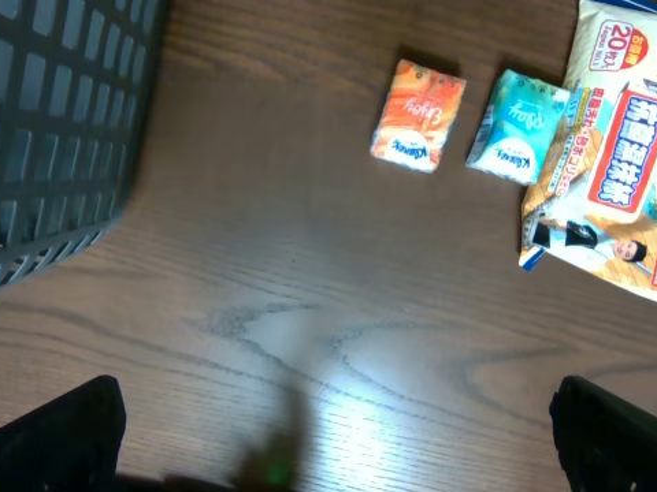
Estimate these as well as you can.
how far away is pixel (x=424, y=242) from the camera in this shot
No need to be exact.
375 mm
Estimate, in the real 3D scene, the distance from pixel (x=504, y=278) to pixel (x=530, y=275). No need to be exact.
22 mm
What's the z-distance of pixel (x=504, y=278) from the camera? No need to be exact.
374 mm
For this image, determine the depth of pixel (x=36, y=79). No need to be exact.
207 mm
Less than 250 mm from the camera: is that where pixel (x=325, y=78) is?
no
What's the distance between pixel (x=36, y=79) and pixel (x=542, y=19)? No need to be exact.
351 mm
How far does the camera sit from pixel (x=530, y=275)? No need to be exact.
372 mm
